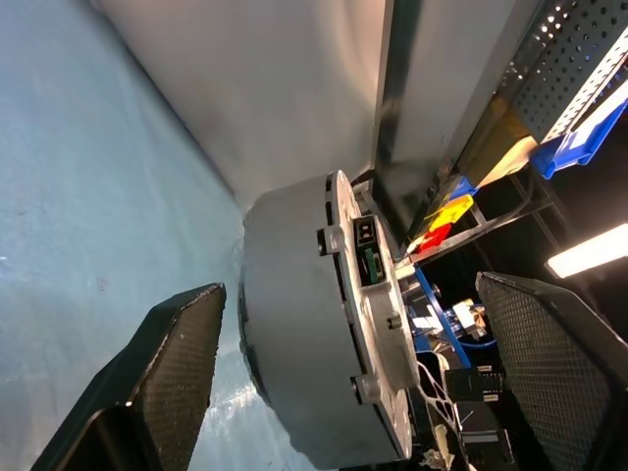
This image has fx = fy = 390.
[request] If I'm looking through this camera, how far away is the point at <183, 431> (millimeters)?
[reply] approximately 75 millimeters
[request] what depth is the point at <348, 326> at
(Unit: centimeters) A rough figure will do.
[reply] approximately 9 centimeters
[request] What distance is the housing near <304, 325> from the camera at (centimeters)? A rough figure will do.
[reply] approximately 9 centimeters
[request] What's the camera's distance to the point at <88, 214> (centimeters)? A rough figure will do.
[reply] approximately 27 centimeters
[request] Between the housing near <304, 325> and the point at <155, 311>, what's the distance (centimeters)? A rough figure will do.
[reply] approximately 3 centimeters
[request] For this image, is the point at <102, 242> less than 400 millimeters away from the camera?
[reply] yes
